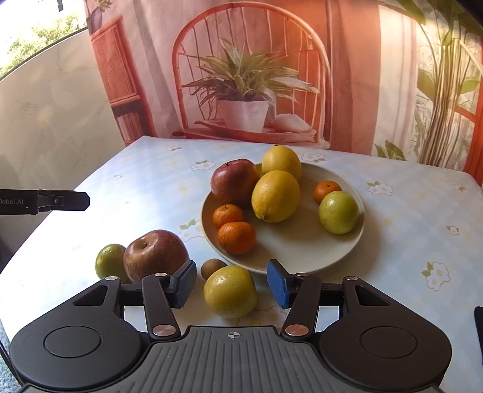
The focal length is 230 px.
- Depth comparison between the small green fruit @ (110, 261) and the yellow-green fruit @ (229, 291): which is farther?
- The small green fruit.
- Depth comparison between the dark red apple @ (155, 255) and the desk @ (407, 217): which is farther?
- The desk.
- The yellow-green fruit @ (229, 291) — how wide is it in reality? A rough figure will do.
- Around 4 centimeters.
- what is distance of the plate @ (302, 250) to the camera
A rough figure will do.
- Around 23 centimeters.
